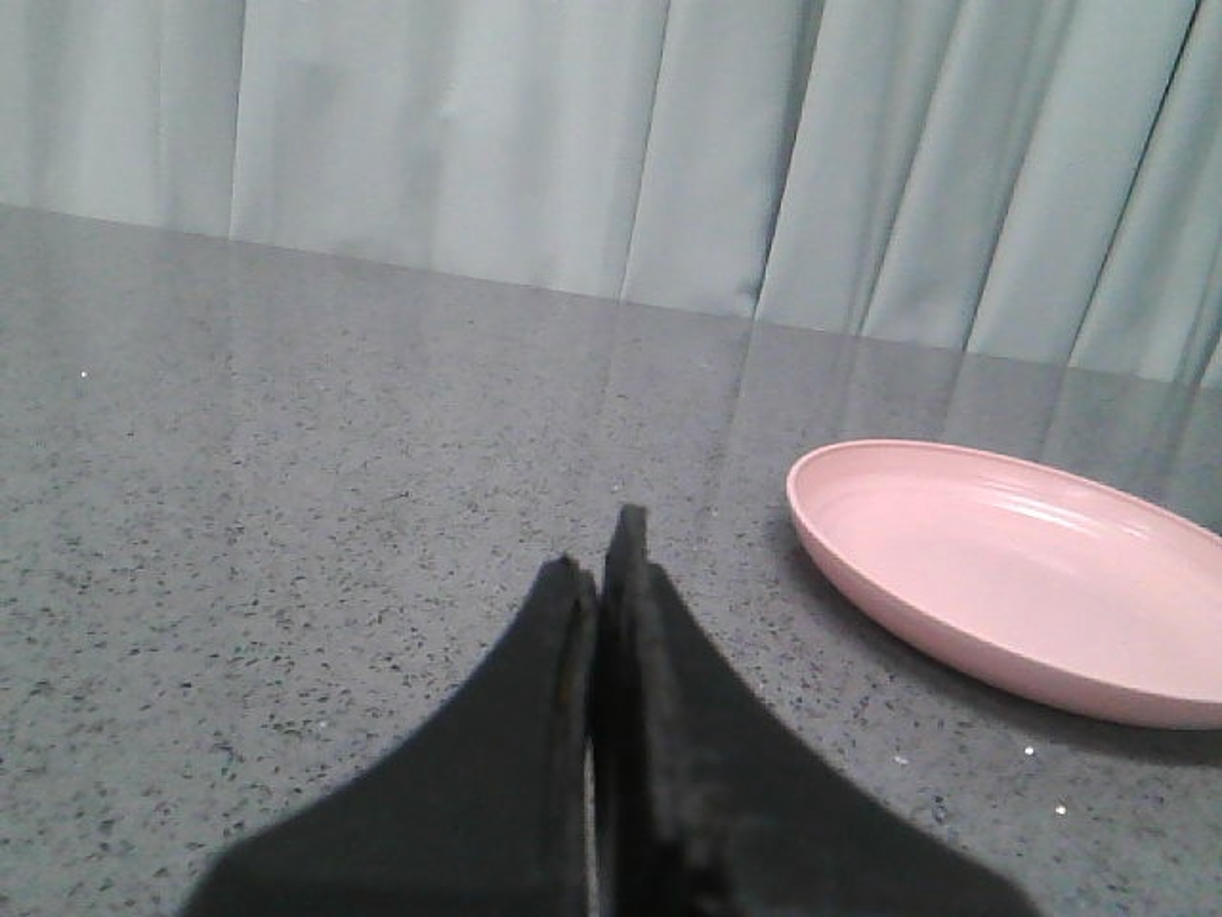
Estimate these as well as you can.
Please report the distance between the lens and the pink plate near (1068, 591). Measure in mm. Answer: 379
